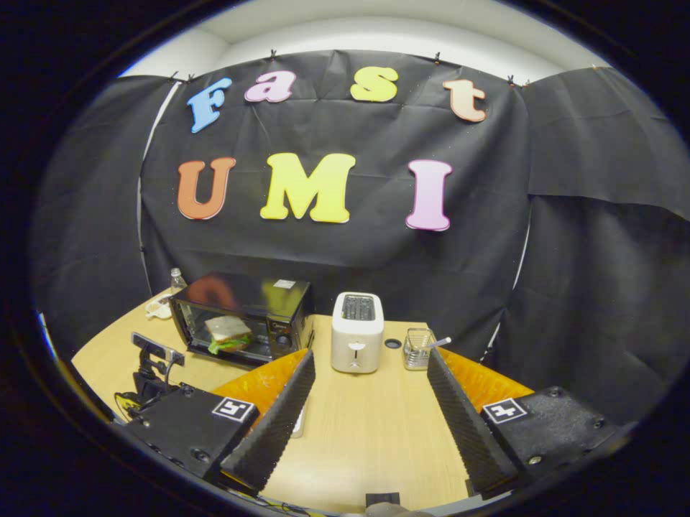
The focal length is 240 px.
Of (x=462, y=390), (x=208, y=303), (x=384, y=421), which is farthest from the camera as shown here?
(x=208, y=303)

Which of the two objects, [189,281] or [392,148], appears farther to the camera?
[189,281]

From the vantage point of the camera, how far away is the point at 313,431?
1.077 feet

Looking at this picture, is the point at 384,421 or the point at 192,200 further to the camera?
the point at 192,200

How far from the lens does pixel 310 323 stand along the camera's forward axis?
0.641 metres

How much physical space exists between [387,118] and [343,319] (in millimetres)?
836

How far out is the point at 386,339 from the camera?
69.1cm

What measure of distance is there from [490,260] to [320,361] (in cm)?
75.2

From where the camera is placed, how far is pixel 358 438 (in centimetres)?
31.6

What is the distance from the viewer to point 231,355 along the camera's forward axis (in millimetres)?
517

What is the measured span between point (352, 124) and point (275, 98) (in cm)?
40.2

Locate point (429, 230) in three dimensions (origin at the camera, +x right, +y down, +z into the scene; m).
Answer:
(0.311, -0.118, 0.808)

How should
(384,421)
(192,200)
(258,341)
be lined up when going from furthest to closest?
(192,200), (258,341), (384,421)

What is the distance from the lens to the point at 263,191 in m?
0.853

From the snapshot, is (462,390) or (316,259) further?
(316,259)

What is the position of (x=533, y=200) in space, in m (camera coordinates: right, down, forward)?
(0.749, -0.275, 0.671)

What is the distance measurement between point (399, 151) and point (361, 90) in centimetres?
36.6

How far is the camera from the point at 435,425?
0.334m

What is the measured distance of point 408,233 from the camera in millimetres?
821

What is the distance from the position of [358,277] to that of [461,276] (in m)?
0.413

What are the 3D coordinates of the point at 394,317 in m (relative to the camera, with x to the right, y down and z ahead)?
(0.199, 0.272, 0.902)

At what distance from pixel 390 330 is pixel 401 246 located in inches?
13.69

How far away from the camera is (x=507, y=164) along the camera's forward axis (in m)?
0.687
